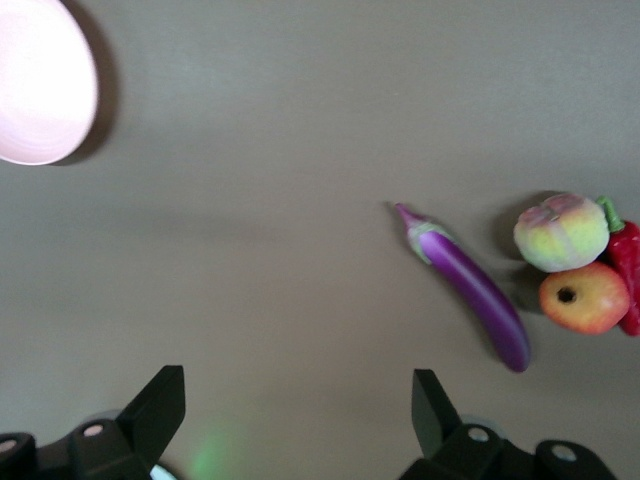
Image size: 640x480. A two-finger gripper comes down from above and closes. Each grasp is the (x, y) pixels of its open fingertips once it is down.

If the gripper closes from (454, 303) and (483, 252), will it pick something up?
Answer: Yes

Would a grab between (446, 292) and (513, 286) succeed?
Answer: Yes

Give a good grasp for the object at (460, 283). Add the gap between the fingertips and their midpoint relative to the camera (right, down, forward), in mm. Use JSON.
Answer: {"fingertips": [[449, 292], [493, 264]], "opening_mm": 58, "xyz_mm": [169, 40, 442]}

